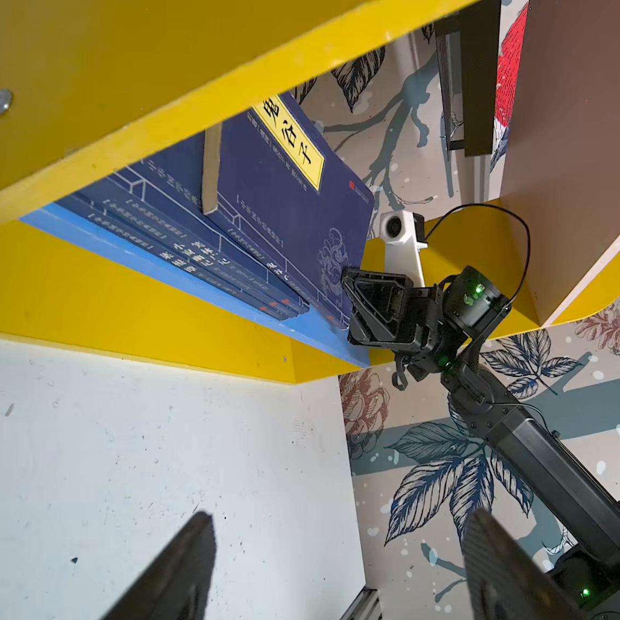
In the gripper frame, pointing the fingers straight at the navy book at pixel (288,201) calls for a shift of 3.3 centimetres left and 4.0 centimetres up.
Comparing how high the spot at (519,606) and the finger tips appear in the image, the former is lower.
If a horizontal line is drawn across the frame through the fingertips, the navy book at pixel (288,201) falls above it.
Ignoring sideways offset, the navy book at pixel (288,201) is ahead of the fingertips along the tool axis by 20.6 centimetres.
